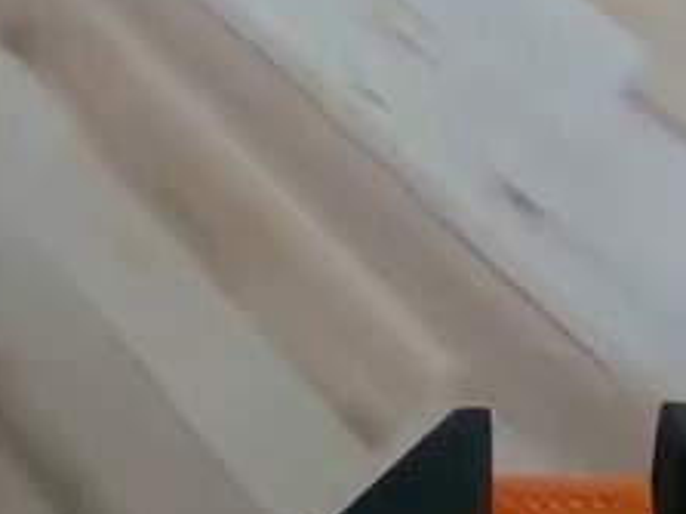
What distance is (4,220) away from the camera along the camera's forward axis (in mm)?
457

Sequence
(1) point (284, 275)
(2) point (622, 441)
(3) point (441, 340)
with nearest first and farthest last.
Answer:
(2) point (622, 441) < (3) point (441, 340) < (1) point (284, 275)

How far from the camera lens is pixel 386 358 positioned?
36.6 centimetres

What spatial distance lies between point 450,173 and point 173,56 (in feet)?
0.47

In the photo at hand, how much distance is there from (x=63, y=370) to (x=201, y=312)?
0.06 m

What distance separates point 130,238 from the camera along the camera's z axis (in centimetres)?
42.7

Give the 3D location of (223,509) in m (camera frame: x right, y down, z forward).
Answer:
(-0.042, 0.092, 0.376)

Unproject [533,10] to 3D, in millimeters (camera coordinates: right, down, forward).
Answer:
(74, -95, 382)

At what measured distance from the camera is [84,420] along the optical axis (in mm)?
411

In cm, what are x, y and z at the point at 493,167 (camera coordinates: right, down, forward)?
(5.7, -3.3, 37.0)

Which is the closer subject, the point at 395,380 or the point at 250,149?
the point at 395,380

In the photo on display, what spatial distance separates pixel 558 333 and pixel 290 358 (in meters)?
0.10

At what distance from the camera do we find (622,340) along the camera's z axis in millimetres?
333

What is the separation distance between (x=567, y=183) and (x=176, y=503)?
0.612ft

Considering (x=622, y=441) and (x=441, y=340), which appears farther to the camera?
(x=441, y=340)

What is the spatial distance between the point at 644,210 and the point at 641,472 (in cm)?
9.0

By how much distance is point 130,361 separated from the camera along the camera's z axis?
0.41 metres

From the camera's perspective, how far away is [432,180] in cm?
37.9

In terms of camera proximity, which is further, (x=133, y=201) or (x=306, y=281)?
(x=133, y=201)

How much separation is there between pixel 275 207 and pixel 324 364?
68mm

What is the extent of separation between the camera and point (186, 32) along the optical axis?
1.464 feet

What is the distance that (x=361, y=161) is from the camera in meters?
0.39

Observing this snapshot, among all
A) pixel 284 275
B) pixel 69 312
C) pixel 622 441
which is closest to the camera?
pixel 622 441
